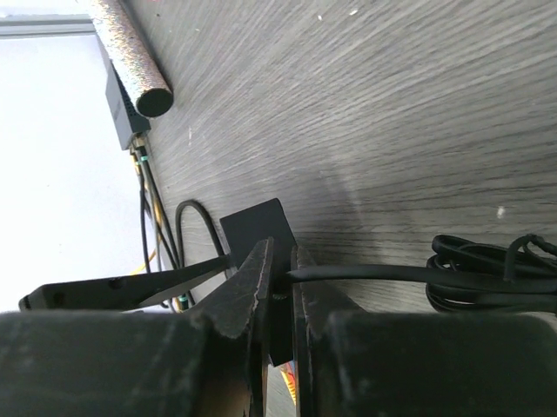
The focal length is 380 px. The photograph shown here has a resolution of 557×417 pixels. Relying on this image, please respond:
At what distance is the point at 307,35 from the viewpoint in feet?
0.560

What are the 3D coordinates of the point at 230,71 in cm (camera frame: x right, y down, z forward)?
(-3.2, -9.2, 25.4)

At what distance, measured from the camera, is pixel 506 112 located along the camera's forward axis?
0.103 meters

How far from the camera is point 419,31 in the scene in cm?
12.0

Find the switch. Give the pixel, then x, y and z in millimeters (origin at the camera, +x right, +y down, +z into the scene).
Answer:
(254, 226), at (-11, 8, 178)

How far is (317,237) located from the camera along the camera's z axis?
0.695 feet

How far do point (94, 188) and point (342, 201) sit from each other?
28.26 inches

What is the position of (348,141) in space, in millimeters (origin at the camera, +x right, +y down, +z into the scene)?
(31, -30, 166)

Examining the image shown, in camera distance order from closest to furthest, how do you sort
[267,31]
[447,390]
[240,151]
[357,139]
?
[447,390], [357,139], [267,31], [240,151]

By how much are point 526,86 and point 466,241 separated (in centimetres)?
4.7

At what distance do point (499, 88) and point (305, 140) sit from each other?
4.11 inches

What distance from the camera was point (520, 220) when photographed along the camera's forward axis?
0.108 meters

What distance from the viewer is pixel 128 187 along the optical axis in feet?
2.626

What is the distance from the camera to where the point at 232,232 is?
17.8cm

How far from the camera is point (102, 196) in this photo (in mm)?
779

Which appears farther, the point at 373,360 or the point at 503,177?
the point at 503,177

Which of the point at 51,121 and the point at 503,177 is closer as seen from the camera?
the point at 503,177

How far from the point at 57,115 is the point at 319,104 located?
2.447ft

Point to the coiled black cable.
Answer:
[546,278]
